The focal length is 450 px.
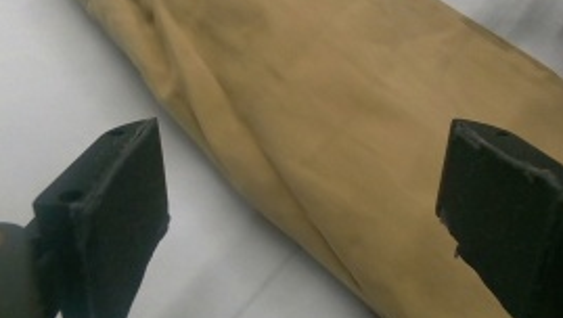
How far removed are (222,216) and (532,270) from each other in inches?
4.08

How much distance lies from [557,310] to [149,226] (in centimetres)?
8.1

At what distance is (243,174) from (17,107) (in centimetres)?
9.2

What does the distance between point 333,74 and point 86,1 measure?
0.350 ft

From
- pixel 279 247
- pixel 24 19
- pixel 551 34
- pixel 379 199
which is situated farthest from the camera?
pixel 551 34

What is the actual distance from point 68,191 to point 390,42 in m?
0.14

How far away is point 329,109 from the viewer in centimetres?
14.2

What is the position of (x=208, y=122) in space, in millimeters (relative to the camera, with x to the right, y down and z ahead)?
(-24, -12, 150)

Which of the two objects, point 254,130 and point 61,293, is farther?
point 254,130

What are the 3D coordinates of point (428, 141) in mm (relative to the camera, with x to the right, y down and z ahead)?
(46, -5, 143)

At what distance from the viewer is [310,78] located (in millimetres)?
145

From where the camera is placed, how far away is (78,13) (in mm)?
201

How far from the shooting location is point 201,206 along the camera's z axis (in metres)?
0.16

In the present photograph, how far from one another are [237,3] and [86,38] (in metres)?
0.08

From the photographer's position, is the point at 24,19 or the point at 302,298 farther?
the point at 24,19

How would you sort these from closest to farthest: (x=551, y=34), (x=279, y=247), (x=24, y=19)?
(x=279, y=247), (x=24, y=19), (x=551, y=34)

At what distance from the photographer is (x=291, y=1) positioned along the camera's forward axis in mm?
158

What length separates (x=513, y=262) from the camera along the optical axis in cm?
8.3

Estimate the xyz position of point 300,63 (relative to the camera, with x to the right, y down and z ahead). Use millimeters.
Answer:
(6, -30, 146)

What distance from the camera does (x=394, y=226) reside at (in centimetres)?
12.9

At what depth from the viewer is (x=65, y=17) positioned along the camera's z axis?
0.20 meters

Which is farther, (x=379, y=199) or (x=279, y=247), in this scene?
(x=279, y=247)

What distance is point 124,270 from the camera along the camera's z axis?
0.282ft
